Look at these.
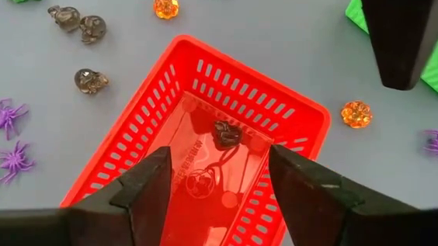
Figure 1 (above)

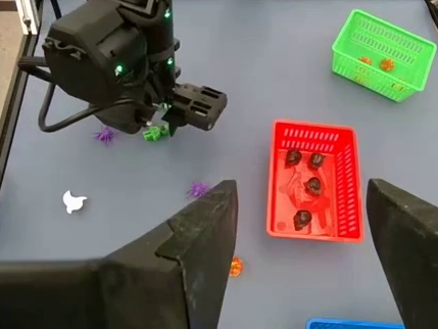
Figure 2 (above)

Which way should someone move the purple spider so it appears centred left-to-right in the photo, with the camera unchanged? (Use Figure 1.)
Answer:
right
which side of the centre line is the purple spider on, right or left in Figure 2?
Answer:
left
